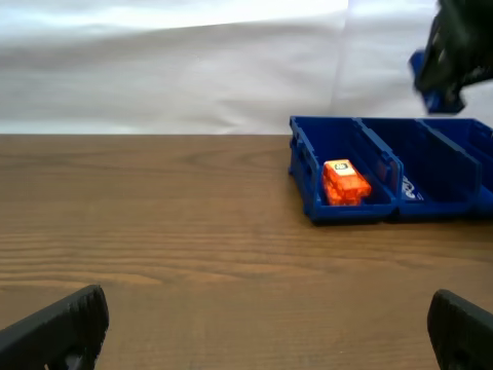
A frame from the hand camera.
L/R offset from the gripper to the orange candy ... Right by 3.3 in
L/R offset from the gripper to the blue tray at pixel (443,168) ... Right by 8.6 in
gripper advance needed to reach the orange candy ... 11.4 in
